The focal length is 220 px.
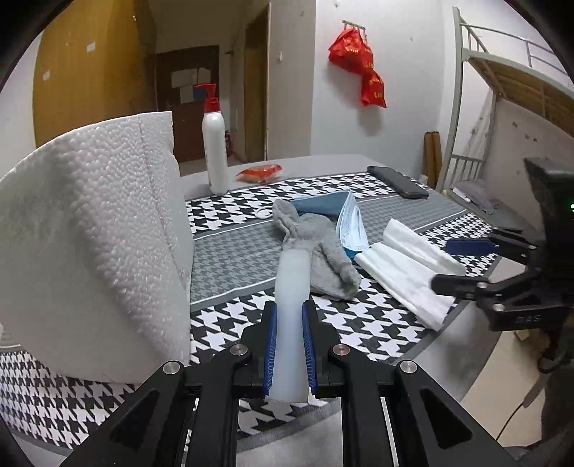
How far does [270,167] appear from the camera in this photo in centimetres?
41.0

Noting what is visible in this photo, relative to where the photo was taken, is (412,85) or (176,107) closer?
(412,85)

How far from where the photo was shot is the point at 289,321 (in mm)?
117

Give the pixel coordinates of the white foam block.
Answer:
[90, 252]

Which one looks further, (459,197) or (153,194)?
(459,197)

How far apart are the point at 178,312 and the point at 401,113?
2063mm

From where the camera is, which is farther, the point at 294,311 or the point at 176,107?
the point at 176,107

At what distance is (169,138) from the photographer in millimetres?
161

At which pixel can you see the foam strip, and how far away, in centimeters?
(291, 323), 11.5 centimeters

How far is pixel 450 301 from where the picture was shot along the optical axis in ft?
0.592

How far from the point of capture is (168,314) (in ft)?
0.385

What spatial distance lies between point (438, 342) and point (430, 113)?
2394mm

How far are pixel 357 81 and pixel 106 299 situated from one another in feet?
5.583

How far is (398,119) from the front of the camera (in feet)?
4.817

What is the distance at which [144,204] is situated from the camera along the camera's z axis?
0.332 feet

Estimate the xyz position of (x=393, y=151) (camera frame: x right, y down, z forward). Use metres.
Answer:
(0.921, -0.870, 1.650)

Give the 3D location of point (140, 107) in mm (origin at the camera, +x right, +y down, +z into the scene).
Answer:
(-1542, -1472, 1542)

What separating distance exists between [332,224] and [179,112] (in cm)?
376.2

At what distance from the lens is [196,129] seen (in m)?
3.056
